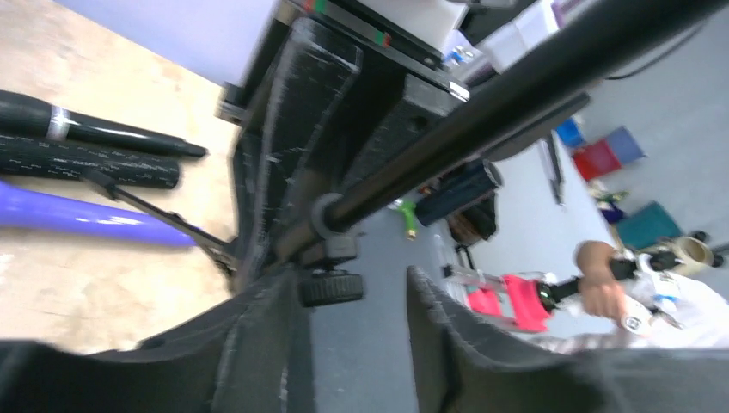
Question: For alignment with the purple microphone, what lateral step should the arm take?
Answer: 30.2 cm left

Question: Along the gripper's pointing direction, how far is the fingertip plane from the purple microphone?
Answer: 14.3 cm

